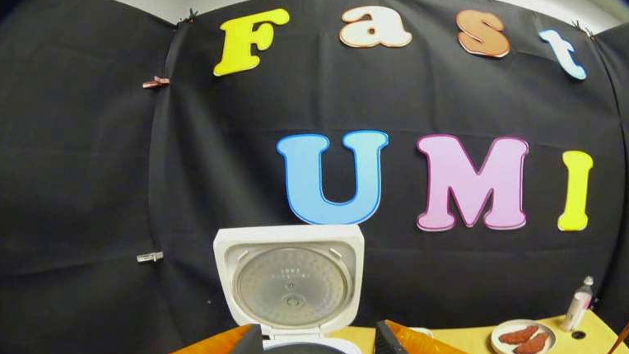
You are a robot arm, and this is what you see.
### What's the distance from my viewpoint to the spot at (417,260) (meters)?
0.683 metres

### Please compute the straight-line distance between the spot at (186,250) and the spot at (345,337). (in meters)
0.639 metres

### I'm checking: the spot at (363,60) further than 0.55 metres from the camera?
yes

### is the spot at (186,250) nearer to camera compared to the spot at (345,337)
no

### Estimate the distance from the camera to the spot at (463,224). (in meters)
0.654 metres

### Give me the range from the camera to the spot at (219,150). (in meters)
0.831 metres

